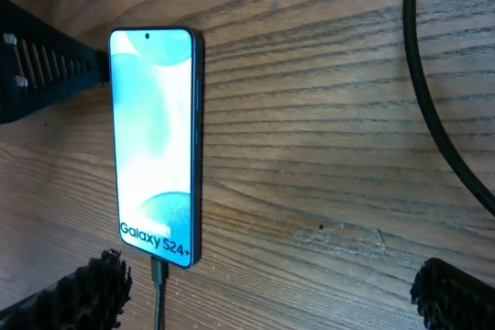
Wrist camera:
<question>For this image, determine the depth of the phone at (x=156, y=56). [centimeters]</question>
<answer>The phone at (x=156, y=56) sits about 18 cm away.</answer>
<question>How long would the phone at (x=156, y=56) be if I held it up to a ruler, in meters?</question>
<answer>I'd guess 0.15 m.</answer>
